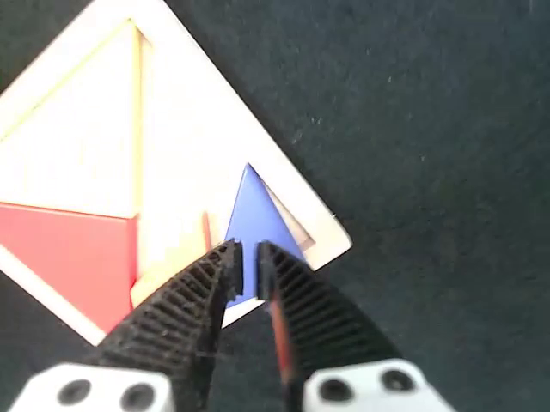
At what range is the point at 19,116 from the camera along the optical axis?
0.457 ft

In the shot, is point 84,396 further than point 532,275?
No

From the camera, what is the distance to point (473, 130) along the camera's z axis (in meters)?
0.147

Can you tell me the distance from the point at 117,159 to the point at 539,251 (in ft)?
0.586

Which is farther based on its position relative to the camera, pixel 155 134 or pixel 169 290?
pixel 155 134

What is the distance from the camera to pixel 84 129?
0.142 meters

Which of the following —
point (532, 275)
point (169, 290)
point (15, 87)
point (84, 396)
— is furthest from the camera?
point (532, 275)

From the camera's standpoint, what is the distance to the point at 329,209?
0.159 meters

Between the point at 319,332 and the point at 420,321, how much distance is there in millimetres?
113

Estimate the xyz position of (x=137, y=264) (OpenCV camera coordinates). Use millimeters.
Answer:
(-56, 28, 167)

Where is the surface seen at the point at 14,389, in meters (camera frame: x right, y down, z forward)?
(-0.131, 0.097, 0.199)

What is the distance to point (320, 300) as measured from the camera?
10.2 cm

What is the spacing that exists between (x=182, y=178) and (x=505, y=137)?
12.4 centimetres

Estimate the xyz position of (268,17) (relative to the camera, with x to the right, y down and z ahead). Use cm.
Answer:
(0.0, -6.1, 13.2)

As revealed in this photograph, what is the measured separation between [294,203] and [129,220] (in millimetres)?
66

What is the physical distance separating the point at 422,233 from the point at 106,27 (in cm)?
14.1

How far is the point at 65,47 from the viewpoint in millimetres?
130

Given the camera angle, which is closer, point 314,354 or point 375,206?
point 314,354

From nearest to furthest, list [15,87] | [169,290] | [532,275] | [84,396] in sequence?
1. [84,396]
2. [169,290]
3. [15,87]
4. [532,275]

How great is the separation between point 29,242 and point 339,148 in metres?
0.130

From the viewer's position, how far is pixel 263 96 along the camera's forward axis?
0.464 feet

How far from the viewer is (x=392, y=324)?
0.184m

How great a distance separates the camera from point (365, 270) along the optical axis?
0.563 feet
